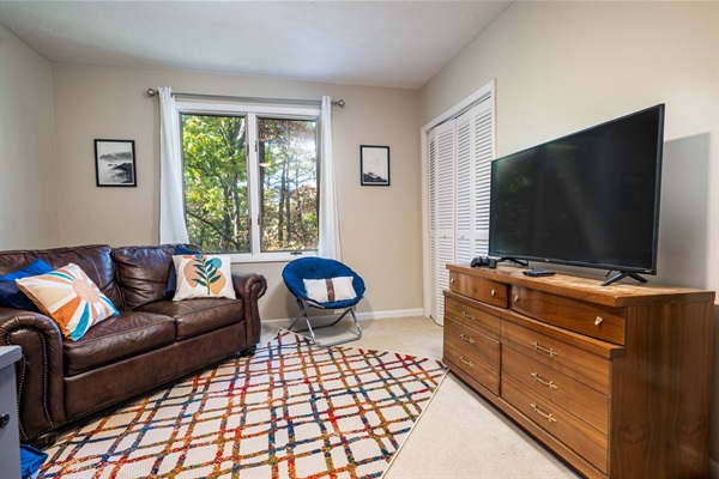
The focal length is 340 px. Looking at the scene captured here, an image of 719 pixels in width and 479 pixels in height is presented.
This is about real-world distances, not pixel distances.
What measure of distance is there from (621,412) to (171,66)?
4.11 metres

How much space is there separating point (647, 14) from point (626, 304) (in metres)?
1.34

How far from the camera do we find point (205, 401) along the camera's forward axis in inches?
81.1

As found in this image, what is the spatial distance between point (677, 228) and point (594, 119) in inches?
27.3

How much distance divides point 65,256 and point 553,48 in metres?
3.47

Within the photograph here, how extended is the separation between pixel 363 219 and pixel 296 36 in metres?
1.87

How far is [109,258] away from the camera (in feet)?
8.69

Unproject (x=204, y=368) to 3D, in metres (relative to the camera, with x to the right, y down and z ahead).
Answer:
(-1.15, 0.95, 2.54)

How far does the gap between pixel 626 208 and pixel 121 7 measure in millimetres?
3281

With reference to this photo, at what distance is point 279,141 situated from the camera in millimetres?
3717

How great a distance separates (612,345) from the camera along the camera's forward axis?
1229mm

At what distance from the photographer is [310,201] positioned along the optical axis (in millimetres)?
3807

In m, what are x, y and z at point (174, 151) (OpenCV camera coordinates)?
(-1.80, -0.86, 3.35)

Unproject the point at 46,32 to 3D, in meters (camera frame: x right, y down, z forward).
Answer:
(-2.46, -1.62, 2.70)

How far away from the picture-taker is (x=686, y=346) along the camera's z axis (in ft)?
4.20

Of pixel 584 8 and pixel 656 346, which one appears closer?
pixel 656 346

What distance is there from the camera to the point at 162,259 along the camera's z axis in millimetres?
2857

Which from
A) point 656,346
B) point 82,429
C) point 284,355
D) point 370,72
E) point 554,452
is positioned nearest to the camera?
point 656,346

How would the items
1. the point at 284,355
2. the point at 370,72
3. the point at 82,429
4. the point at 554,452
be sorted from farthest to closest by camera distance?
1. the point at 370,72
2. the point at 284,355
3. the point at 82,429
4. the point at 554,452

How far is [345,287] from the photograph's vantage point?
326 centimetres

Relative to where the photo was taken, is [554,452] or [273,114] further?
[273,114]

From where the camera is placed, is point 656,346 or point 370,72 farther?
point 370,72

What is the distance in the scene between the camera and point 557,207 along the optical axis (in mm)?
1768
